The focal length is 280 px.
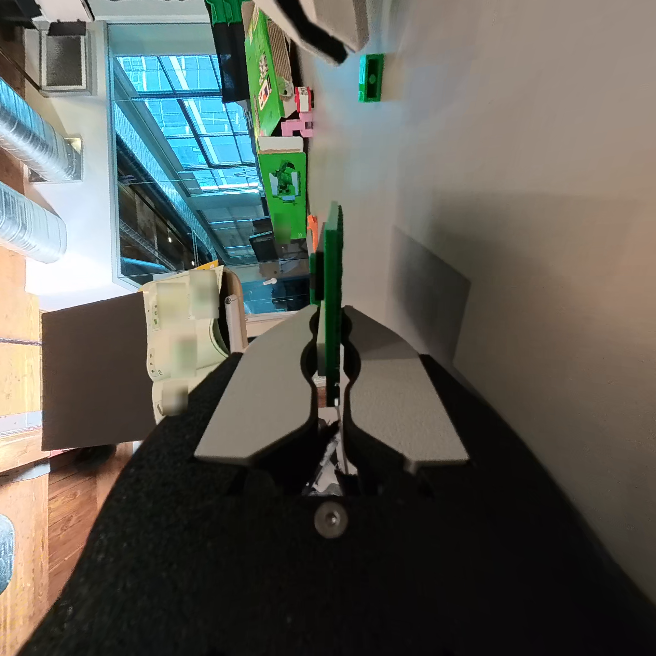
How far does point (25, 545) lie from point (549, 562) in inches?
144.63

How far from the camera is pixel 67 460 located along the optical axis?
9.826 ft

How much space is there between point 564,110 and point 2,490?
371.1 centimetres

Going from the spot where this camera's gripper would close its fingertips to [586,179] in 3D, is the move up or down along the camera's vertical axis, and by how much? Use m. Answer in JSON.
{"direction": "up", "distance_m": 0.017}

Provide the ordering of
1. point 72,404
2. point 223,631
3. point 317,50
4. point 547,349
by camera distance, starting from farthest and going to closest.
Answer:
1. point 72,404
2. point 317,50
3. point 547,349
4. point 223,631

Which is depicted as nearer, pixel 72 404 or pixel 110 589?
pixel 110 589

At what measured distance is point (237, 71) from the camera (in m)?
1.334

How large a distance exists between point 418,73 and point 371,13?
6.6 centimetres

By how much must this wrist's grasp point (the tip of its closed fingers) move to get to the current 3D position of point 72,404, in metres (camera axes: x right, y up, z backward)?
(-0.513, -0.162, -0.408)

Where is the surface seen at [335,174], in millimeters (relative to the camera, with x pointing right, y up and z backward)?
(7, 140, -250)

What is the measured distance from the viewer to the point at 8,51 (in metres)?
2.774

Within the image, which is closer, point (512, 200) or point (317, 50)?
point (512, 200)

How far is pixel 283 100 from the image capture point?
0.380 meters

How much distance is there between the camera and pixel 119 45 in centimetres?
319.2

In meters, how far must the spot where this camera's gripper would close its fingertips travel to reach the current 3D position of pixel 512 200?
0.093

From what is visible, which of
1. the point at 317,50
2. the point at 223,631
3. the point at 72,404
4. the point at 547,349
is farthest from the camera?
the point at 72,404

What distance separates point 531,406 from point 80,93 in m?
4.551

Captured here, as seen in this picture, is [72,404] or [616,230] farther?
[72,404]

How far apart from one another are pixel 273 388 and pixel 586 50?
94 mm

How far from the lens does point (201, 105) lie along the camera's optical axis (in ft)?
14.388

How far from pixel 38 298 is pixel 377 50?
3.689 metres

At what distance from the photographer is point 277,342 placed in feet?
0.330

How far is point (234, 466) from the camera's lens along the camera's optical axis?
6.2 cm

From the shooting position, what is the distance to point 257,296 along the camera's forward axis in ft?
13.475

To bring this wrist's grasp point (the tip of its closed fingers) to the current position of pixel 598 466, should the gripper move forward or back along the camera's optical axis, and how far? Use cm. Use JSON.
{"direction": "back", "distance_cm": 9.2}

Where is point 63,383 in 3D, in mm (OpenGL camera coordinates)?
(-539, -113, -562)

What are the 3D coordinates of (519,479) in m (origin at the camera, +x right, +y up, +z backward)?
(0.041, -0.033, -0.060)
